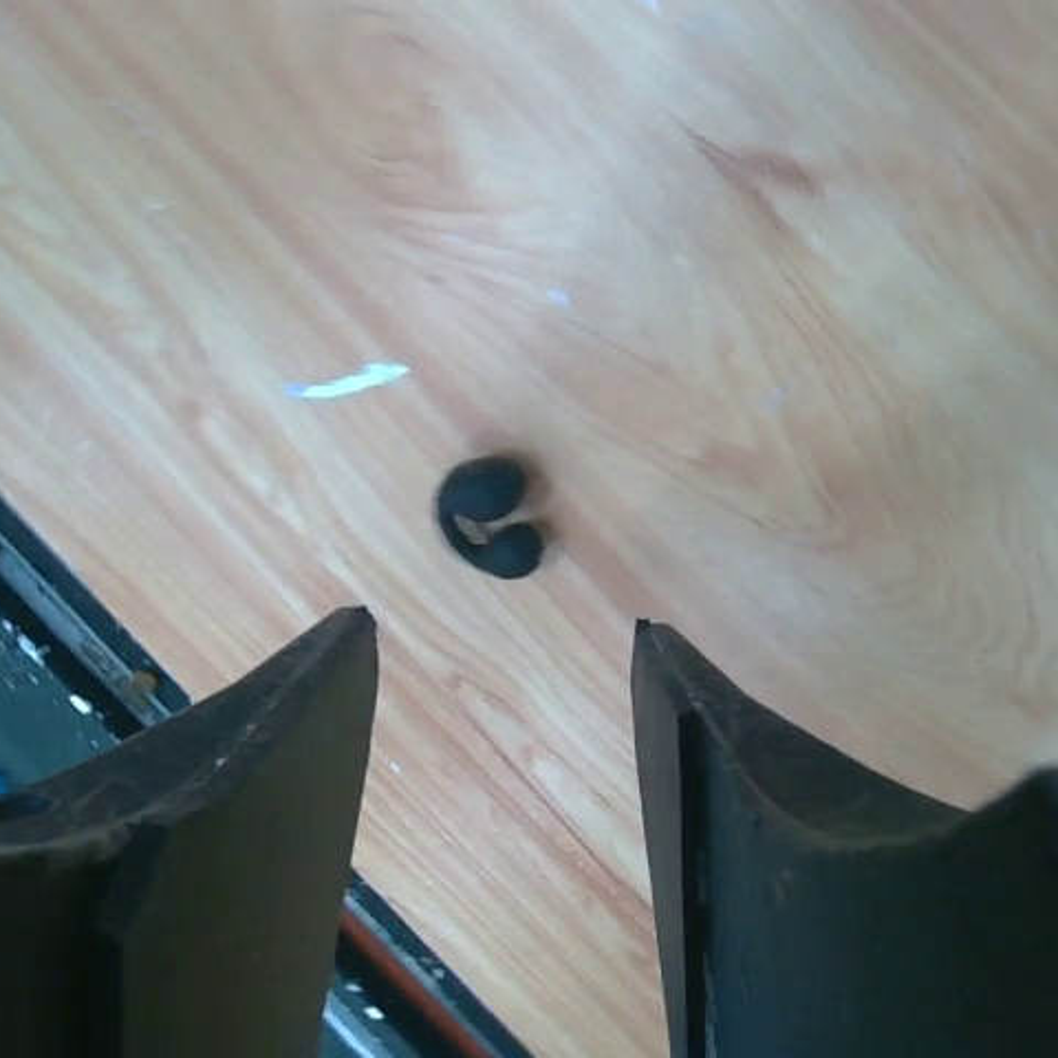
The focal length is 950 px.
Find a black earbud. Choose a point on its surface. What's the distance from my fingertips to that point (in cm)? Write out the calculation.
Where the fingertips would meet: at (499, 638), depth ~ 14.9 cm
Black earbud: at (486, 486), depth ~ 20.1 cm
Ahead = object depth - fingertip depth = 20.1 - 14.9 = 5.2 cm
Right of the fingertips ~ -0.5 cm
Down from the fingertips ~ -2.6 cm
Distance = sqrt(ahead**2 + right**2 + down**2) = sqrt(5.2**2 + (-0.5)**2 + (-2.6)**2) = 5.8 cm
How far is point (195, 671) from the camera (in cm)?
26.4
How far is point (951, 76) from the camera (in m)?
0.151
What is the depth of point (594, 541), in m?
0.203
